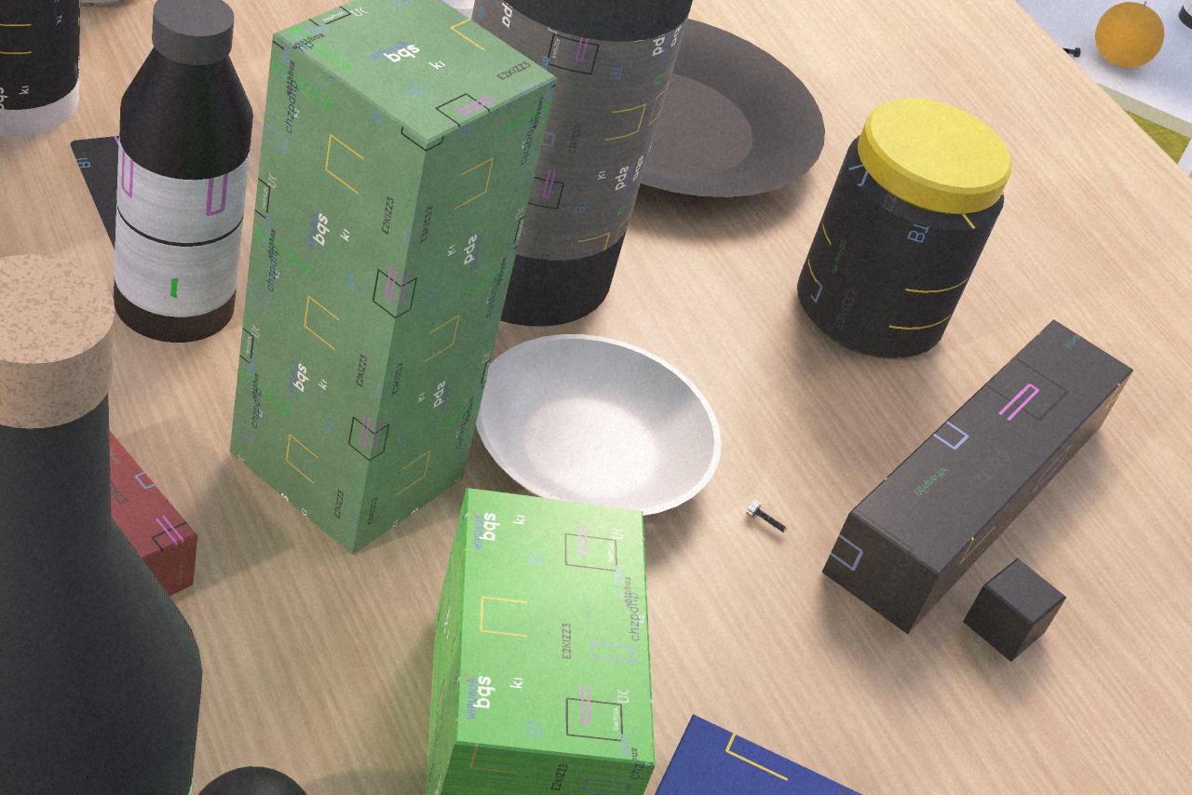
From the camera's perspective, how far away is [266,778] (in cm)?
57.5

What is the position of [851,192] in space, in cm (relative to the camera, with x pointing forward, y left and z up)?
(80.8, -11.5, 9.2)

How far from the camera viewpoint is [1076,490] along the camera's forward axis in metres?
0.817

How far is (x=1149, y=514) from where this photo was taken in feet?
2.676

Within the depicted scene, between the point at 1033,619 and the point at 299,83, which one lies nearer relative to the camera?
the point at 299,83

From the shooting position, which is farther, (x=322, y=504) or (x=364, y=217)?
(x=322, y=504)

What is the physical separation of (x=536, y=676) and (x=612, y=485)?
0.581ft

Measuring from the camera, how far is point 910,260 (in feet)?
2.641

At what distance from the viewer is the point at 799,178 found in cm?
94.5

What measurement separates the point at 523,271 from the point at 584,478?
10.3 centimetres

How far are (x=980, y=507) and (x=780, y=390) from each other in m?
0.122

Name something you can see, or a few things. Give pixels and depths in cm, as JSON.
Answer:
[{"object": "bowl", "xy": [598, 424], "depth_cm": 77.6}]

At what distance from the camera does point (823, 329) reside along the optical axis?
84.9 cm

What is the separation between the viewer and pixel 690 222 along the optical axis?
89.8cm

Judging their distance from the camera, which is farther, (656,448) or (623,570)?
(656,448)

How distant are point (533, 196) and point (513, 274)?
4.4 centimetres

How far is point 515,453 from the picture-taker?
2.462ft

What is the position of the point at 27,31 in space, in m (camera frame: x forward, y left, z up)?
(0.799, 0.253, 0.163)
